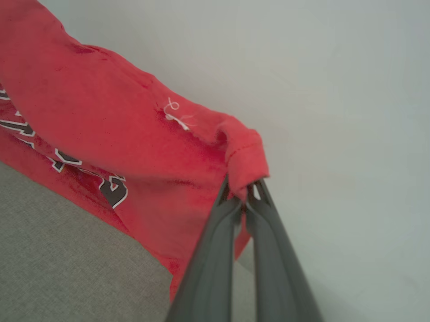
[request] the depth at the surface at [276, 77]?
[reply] 0.25 meters
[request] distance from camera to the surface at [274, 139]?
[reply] 0.28 meters
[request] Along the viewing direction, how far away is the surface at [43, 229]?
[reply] 0.24 meters
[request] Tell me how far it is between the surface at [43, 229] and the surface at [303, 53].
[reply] 0.34 meters
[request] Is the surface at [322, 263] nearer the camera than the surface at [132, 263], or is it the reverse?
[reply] The surface at [132, 263]
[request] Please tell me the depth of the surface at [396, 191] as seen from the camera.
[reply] 0.23 meters
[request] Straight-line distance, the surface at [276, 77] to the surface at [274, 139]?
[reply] 0.07 meters
